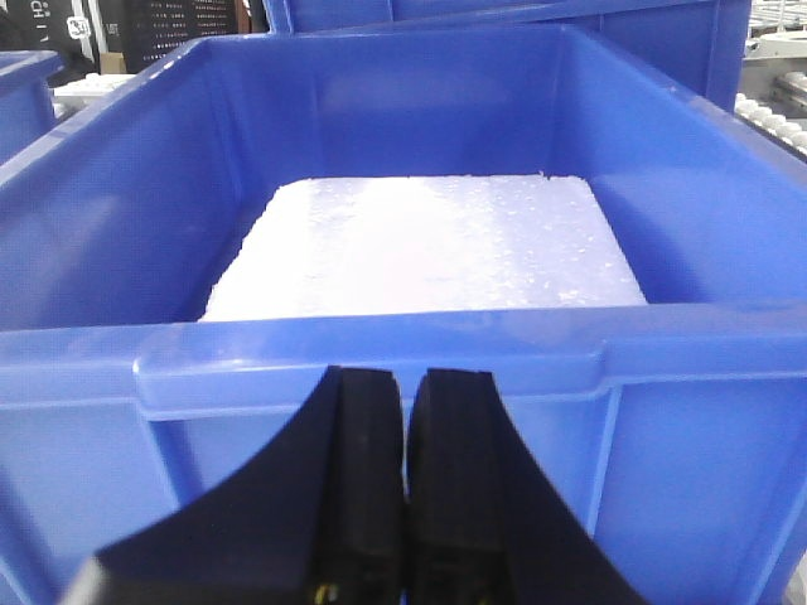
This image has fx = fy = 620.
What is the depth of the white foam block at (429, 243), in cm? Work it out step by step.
Actual size ≈ 23.8 cm
Edges: (241, 251), (613, 237)
Size in the image = sqrt((613 - 241)^2 + (251 - 237)^2) = 372 px
Depth = focal length * actual size / size in the image = 620 * 23.8 / 372 = 39.7 cm
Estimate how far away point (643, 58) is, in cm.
60.5
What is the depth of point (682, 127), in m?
0.332
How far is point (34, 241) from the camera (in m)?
0.281
